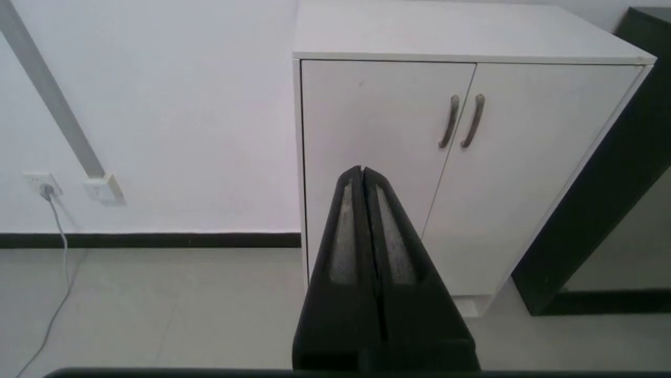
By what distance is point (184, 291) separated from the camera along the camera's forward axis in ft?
3.259

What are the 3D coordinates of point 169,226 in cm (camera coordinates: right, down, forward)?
(-49.2, 10.3, 103.5)

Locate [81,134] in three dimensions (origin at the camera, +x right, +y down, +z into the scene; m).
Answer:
(-0.594, -0.135, 0.810)

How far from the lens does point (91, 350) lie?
879mm

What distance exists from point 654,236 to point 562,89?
52.4 centimetres

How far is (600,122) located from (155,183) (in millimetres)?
977

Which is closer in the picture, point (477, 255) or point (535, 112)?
point (535, 112)

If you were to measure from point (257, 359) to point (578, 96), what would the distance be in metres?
0.873

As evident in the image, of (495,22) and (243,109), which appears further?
(243,109)

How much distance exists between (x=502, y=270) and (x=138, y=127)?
91.4 cm

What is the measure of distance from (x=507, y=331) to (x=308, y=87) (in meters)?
0.896

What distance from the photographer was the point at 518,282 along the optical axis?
1023 millimetres

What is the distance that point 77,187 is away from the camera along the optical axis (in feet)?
3.031

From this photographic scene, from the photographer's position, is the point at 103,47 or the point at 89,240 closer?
the point at 103,47

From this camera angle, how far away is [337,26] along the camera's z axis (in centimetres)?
50.1

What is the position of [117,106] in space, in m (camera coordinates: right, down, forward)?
(-0.481, -0.191, 0.769)

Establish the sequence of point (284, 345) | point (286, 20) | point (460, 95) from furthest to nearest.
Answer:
point (284, 345), point (286, 20), point (460, 95)

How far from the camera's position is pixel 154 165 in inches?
34.72

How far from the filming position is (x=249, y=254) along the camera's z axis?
3.549 feet

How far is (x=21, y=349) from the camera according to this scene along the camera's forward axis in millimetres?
878

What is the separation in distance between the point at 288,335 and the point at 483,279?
0.506 meters

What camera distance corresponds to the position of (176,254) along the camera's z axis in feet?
3.519

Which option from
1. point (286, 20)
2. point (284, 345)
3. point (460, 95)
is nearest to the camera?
point (460, 95)
